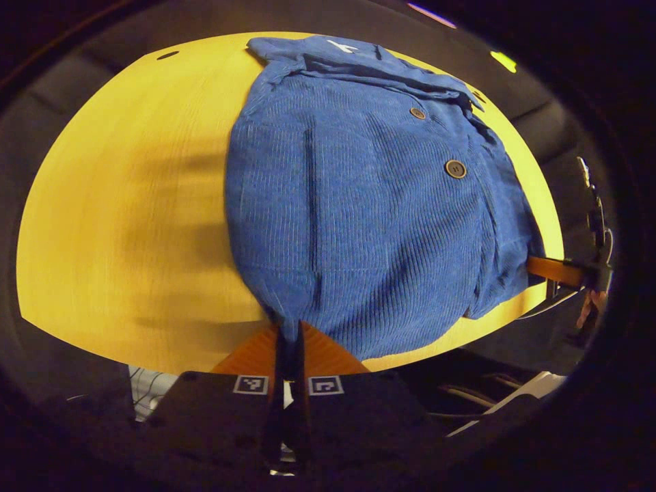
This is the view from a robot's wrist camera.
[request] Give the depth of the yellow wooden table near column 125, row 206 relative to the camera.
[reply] 11.9 centimeters.
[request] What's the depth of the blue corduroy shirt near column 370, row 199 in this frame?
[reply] Somewhere near 15.7 centimeters.
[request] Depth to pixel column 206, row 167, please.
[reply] It's 14.0 centimeters away.
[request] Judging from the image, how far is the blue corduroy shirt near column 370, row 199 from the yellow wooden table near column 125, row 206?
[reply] They're about 19.9 centimeters apart.
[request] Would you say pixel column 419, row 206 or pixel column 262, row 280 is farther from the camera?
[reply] Pixel column 419, row 206 is farther.
